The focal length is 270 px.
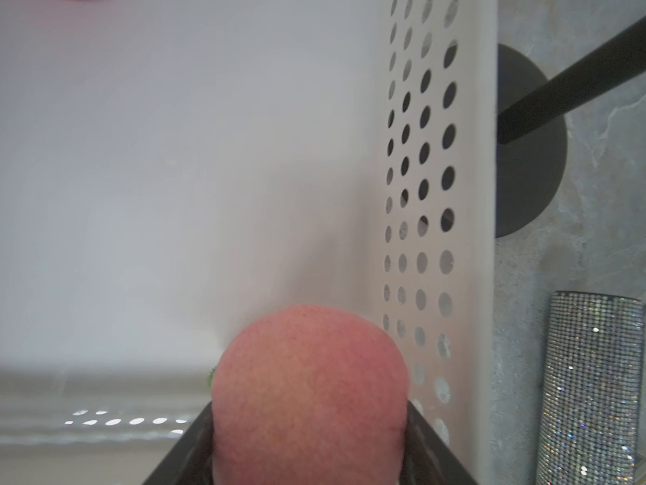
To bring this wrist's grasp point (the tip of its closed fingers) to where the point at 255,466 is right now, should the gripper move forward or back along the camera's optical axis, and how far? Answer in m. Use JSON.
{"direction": "back", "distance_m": 0.023}

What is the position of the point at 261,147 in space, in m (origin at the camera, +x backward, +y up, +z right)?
(-0.160, 0.051, -0.037)

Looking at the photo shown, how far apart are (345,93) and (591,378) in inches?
8.23

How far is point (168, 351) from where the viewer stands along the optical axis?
144mm

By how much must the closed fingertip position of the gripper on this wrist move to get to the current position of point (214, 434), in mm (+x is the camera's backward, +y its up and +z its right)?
(16, 2, -27)

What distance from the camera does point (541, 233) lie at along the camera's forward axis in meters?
0.20

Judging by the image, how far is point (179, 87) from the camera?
15.3cm

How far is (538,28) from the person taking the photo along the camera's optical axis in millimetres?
206

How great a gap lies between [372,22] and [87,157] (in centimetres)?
18.0

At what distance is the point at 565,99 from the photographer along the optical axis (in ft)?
0.42

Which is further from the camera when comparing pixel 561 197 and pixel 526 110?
pixel 561 197

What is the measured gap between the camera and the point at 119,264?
0.465 feet

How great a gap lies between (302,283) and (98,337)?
0.375 ft

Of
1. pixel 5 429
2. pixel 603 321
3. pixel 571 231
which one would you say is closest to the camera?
pixel 5 429

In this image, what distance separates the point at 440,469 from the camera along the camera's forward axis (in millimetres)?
66

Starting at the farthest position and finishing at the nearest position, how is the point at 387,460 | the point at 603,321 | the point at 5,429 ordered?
the point at 603,321, the point at 5,429, the point at 387,460

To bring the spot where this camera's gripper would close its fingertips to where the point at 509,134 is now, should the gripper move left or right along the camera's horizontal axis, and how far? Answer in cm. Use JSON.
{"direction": "right", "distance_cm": 10.6}

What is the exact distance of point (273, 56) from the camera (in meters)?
0.16

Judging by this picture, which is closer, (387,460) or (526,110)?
(387,460)

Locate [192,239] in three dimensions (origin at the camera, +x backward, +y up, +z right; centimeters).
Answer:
(-15.0, 0.1, -7.5)

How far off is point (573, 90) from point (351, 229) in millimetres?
112

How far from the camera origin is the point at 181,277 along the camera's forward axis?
0.15 m

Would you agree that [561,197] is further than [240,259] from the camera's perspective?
Yes

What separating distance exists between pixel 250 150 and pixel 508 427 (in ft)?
0.77

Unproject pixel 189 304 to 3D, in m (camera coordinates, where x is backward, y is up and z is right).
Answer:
(-0.148, -0.033, -0.076)

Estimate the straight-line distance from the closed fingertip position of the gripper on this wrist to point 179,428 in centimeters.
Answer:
10.0
